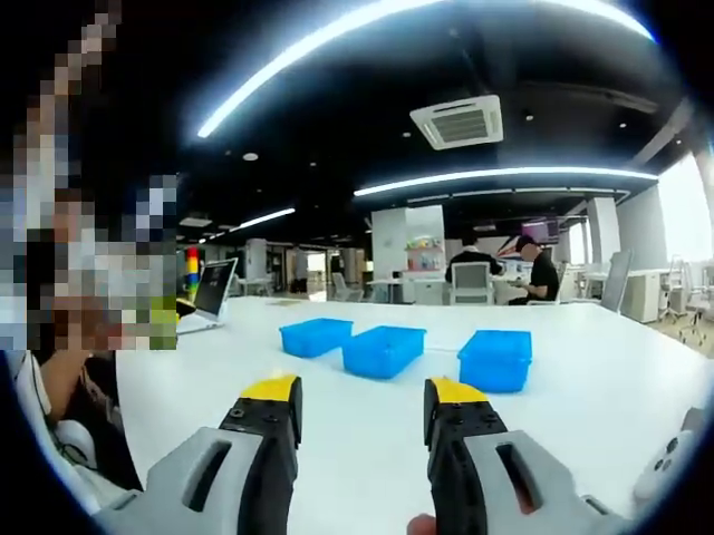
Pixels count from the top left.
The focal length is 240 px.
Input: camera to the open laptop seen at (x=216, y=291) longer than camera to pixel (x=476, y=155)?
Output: no
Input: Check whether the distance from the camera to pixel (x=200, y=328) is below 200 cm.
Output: yes
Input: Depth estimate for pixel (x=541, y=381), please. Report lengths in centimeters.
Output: about 27.7 cm
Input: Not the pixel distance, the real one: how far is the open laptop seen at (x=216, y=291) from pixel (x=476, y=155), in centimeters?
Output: about 345.3 cm
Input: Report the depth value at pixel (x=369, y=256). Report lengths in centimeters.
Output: about 459.9 cm
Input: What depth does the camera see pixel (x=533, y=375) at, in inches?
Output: about 12.1 in
